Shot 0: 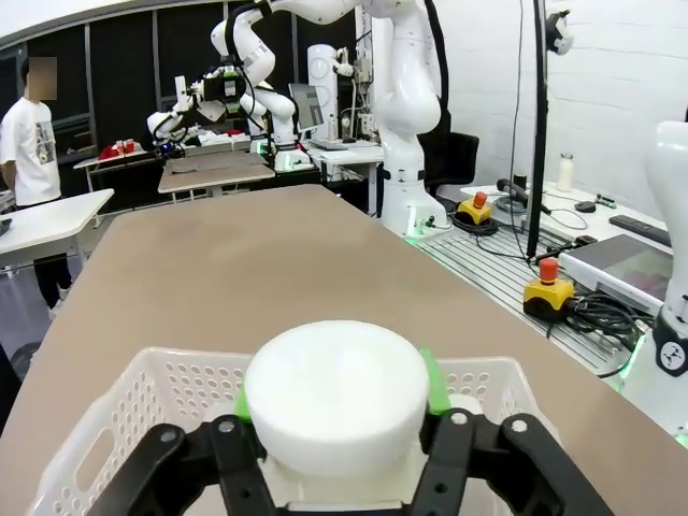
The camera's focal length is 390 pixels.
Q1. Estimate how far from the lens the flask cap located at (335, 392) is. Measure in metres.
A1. 0.097

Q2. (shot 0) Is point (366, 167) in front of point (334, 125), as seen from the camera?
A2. Yes

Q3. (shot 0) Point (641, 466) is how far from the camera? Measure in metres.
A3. 0.215

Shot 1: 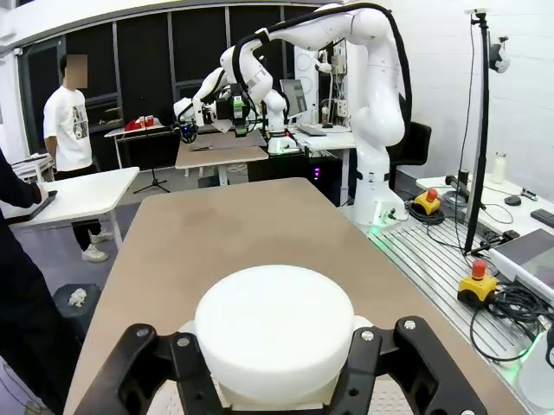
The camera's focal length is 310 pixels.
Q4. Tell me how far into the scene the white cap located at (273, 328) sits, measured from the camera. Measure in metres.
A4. 0.088

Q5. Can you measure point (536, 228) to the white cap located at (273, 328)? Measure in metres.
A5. 1.234

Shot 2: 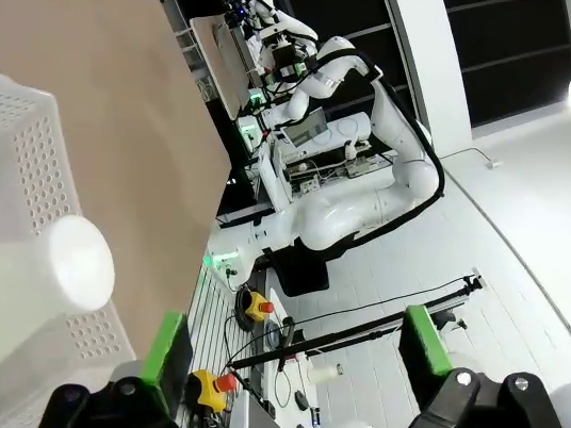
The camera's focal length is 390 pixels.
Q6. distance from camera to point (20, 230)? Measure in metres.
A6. 0.328

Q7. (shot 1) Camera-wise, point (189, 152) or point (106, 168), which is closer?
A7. point (189, 152)

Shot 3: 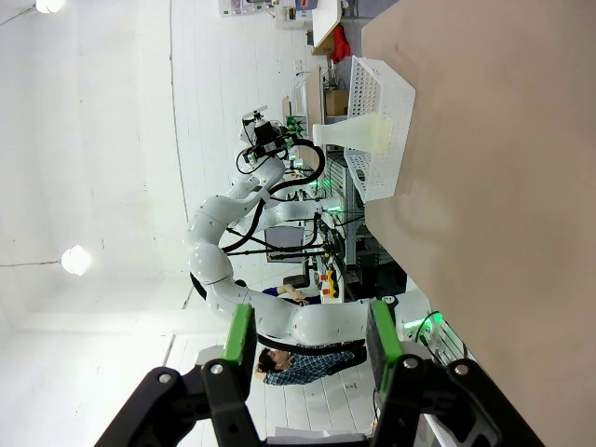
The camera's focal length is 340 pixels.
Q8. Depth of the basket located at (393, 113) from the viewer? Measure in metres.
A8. 0.614

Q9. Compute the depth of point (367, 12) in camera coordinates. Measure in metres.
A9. 2.626

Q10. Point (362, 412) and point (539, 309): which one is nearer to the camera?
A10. point (539, 309)

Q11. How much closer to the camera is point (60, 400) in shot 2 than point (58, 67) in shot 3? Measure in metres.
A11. 3.213

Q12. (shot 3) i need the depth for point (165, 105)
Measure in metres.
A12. 3.855

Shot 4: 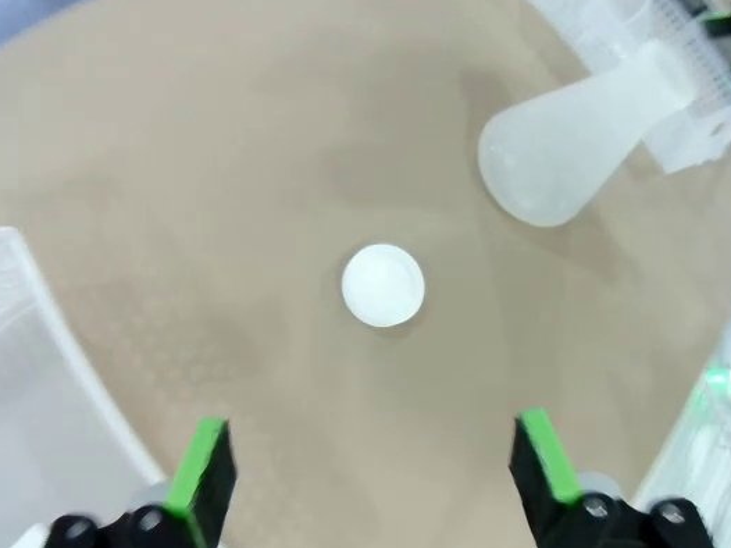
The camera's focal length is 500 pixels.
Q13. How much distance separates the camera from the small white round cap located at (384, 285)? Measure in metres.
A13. 0.323

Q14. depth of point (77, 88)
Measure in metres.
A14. 0.289

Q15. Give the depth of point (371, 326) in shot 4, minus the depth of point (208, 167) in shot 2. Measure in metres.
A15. -0.674

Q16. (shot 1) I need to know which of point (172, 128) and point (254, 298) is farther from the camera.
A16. point (172, 128)

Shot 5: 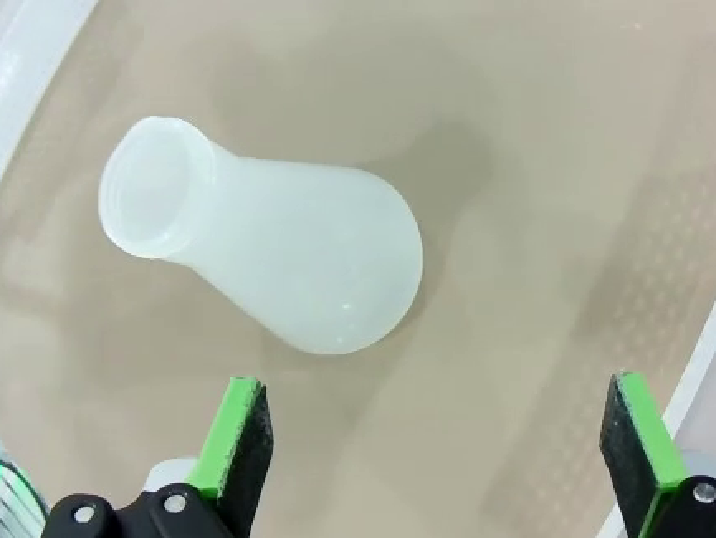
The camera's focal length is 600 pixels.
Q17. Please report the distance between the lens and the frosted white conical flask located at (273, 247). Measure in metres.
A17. 0.227

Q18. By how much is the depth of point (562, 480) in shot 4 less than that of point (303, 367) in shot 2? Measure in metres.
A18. 1.473

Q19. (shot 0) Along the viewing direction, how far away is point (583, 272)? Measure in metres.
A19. 0.746

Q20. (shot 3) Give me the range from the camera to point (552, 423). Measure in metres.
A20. 0.265

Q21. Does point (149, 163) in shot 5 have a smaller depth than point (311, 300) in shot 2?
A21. Yes

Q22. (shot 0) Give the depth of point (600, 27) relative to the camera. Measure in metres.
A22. 1.896

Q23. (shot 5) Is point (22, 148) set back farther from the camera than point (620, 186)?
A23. Yes

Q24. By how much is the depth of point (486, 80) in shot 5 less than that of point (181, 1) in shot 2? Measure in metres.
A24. 3.792

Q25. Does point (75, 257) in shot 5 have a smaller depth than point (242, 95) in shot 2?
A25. Yes

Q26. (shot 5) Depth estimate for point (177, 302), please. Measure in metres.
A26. 0.387

